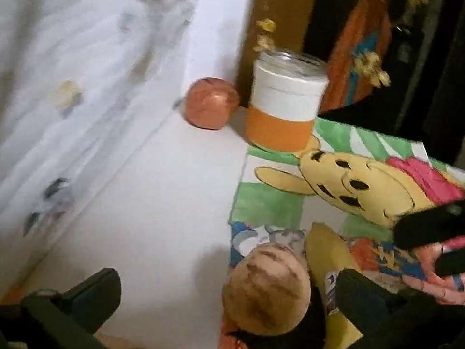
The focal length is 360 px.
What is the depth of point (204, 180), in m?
0.338
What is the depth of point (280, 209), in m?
0.320
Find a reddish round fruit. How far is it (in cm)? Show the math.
Pixel: (211, 102)
Edge pixels: (201, 128), (219, 79)
Size in the image = sqrt((219 - 201)**2 + (128 - 79)**2) = 52 px
Real size ~ 6.3 cm
Depth = focal length * real size / size in the image = 360 * 6.3 / 52 = 43.6 cm
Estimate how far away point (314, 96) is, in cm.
38.5
